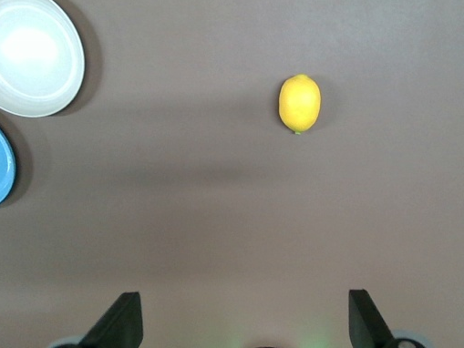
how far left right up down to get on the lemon right: 6 centimetres, up: 12 centimetres
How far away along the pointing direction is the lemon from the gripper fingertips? approximately 37 centimetres
